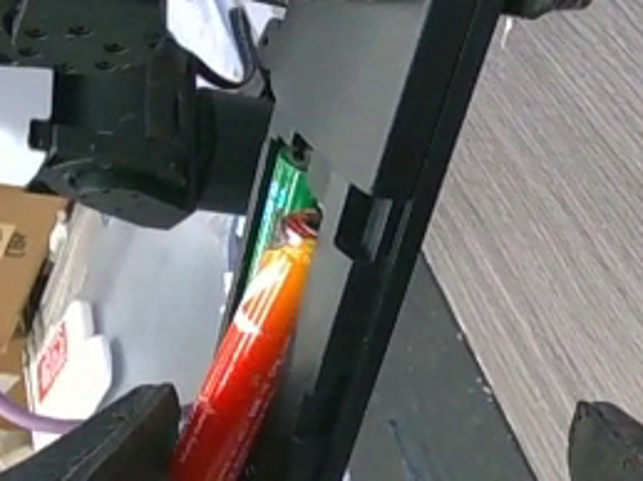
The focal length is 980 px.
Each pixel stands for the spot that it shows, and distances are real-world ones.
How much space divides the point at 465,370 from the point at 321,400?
275mm

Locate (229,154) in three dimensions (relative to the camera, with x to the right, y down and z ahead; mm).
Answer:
(-43, -40, 475)

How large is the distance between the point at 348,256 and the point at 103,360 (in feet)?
2.266

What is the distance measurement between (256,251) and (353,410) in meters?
0.027

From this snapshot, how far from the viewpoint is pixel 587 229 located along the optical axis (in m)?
0.341

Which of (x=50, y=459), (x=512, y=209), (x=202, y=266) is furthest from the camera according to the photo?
(x=202, y=266)

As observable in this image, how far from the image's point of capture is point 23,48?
0.305 metres

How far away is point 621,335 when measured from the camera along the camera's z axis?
1.047 feet

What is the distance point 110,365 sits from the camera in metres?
0.771

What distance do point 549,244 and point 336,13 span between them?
25.5cm

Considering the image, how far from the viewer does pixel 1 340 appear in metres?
1.052

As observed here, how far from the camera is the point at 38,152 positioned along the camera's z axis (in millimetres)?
415

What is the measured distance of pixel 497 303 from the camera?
14.94 inches

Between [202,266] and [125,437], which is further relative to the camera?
[202,266]

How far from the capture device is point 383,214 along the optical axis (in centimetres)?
11.2

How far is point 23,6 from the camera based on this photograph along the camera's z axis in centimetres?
28.4

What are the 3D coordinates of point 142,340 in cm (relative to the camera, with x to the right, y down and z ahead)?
(-13.1, 7.5, 73.0)

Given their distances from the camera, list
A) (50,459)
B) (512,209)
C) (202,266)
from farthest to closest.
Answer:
1. (202,266)
2. (512,209)
3. (50,459)

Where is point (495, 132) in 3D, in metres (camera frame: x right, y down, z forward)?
(0.071, -0.043, 0.393)

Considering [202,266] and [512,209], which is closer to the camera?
[512,209]

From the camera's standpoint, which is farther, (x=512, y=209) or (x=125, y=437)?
(x=512, y=209)

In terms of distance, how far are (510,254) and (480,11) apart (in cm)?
28.3

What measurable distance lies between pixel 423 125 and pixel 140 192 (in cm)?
34.7
